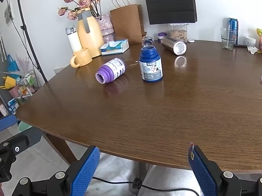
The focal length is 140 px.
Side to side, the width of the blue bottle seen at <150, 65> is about 5.7 cm.
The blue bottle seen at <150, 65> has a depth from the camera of 35.2 cm.
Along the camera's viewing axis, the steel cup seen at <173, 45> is 50.3 cm out.
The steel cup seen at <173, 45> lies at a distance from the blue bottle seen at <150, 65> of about 22.4 cm.
